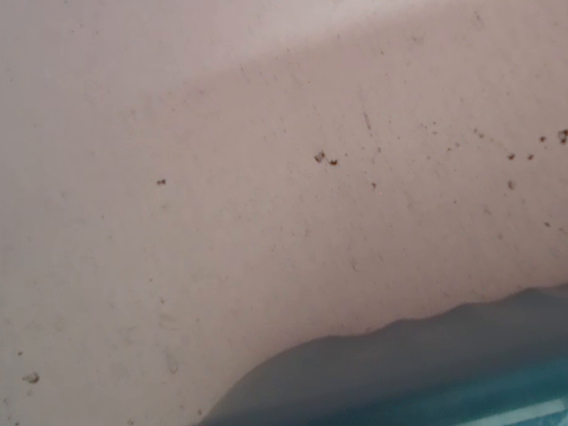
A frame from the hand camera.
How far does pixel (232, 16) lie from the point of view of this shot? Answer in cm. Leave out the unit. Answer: 11.1
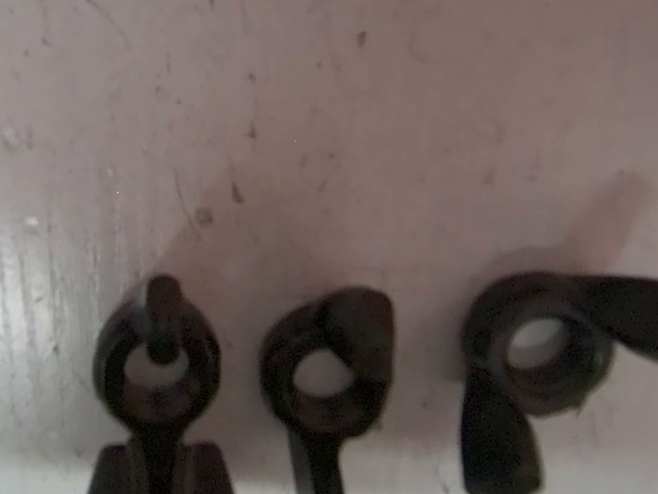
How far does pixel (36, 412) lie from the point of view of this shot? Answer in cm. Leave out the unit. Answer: 10.6
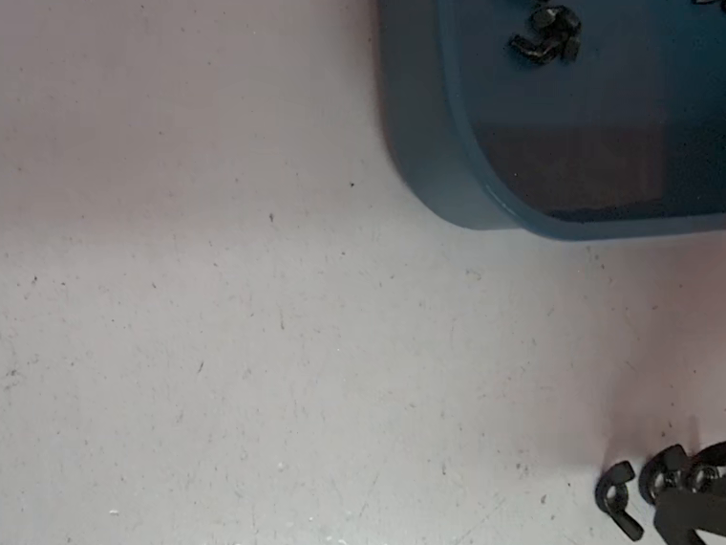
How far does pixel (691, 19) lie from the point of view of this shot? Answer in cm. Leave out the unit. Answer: 34.1
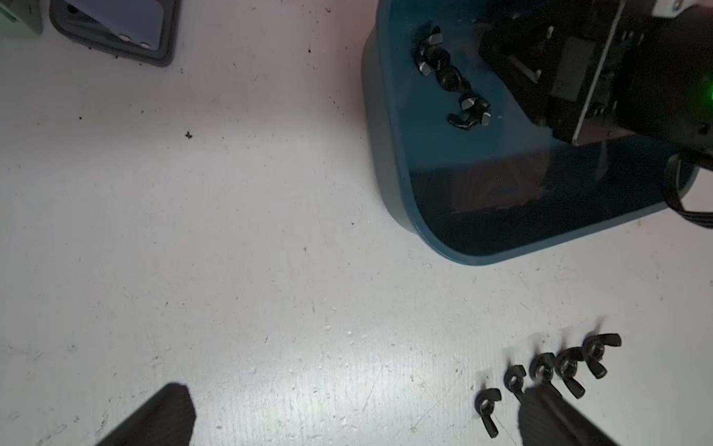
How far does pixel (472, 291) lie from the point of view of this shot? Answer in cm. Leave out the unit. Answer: 27.1
